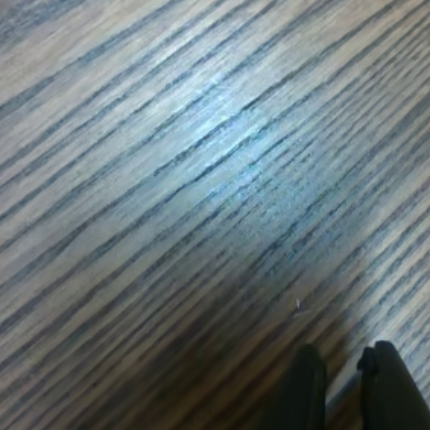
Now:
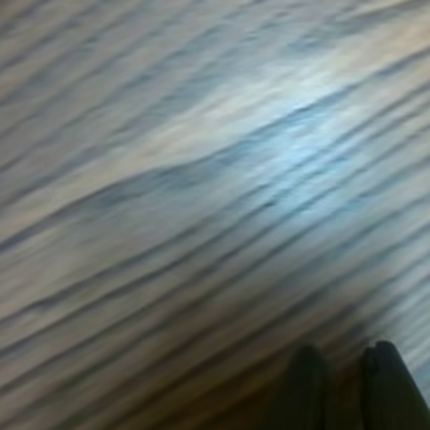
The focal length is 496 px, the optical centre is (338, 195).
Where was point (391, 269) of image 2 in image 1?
[114, 263]
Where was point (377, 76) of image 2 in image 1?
[76, 64]
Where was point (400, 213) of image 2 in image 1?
[117, 203]
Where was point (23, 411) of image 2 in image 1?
out of view
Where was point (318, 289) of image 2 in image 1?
[34, 297]
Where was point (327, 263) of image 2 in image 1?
[41, 269]
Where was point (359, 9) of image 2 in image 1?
out of view
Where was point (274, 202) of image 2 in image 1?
out of view
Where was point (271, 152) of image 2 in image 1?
out of view
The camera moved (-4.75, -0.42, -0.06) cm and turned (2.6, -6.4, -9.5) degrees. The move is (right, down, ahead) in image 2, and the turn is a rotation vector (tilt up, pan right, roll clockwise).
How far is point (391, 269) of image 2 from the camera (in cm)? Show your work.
Same point in image 1: (114, 263)
Lens distortion: small
Without the rotation = (114, 263) rotated by (-2.6, 6.4, 9.5) degrees = (167, 250)
Disparity in x = 167 - 391 = -224 px
Pixels from centre = 167 - 338 = -171 px
Depth = (focal length × move right - pixels from centre × move ahead) / disparity = (496 × (-4.75) - (-171) × (-0.06)) / (-224) = (-2356 - 10.26) / (-224) = -2366.26 / (-224) = 10.6 cm
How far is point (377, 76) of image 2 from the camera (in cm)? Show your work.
Same point in image 1: (76, 64)
Lens distortion: small
Without the rotation = (76, 64) rotated by (-2.6, 6.4, 9.5) degrees = (167, 59)
Disparity in x = 167 - 377 = -210 px
Pixels from centre = 167 - 338 = -171 px
Depth = (focal length × move right - pixels from centre × move ahead) / disparity = (496 × (-4.75) - (-171) × (-0.06)) / (-210) = (-2356 - 10.26) / (-210) = -2366.26 / (-210) = 11.3 cm
